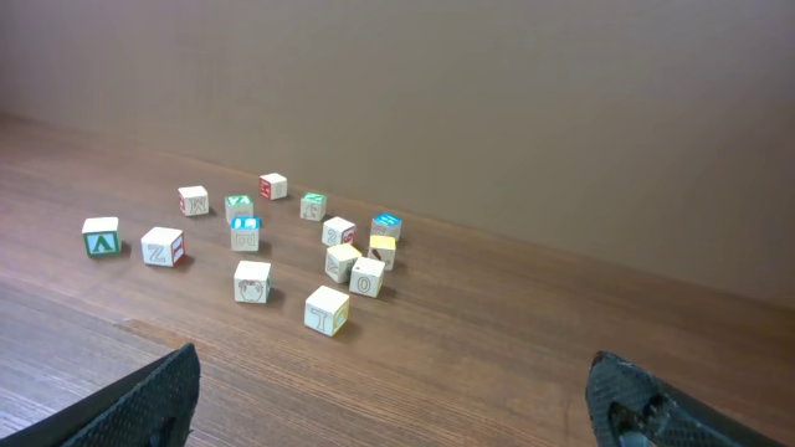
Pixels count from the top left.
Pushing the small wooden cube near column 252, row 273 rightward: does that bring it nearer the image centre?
yes
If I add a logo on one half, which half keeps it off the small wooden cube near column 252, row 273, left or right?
right
